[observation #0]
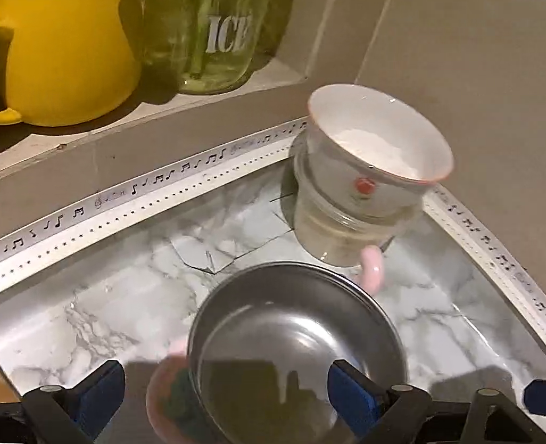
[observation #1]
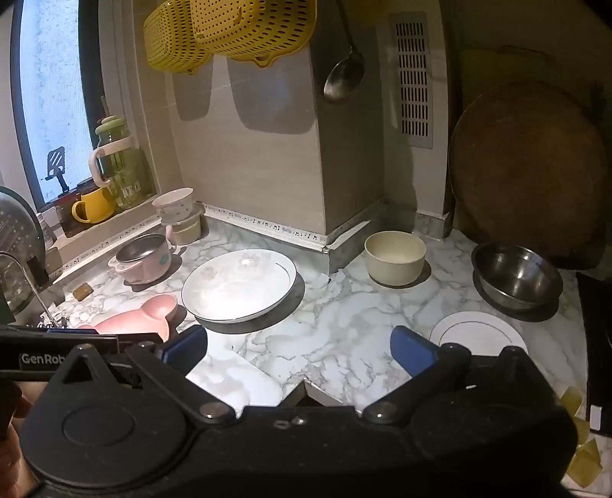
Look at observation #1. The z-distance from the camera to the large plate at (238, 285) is 51 centimeters.
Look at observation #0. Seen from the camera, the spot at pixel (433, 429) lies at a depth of 8 centimeters.
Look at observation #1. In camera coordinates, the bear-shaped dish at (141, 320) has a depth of 43 centimeters.
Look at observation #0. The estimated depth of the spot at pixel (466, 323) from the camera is 33 centimeters.
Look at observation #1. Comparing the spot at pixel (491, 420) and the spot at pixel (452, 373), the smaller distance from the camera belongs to the spot at pixel (491, 420).
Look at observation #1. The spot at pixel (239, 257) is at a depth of 56 centimeters.
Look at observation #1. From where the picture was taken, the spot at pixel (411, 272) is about 45 centimeters away.
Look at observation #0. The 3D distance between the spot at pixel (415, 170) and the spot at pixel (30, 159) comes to 23 centimeters.
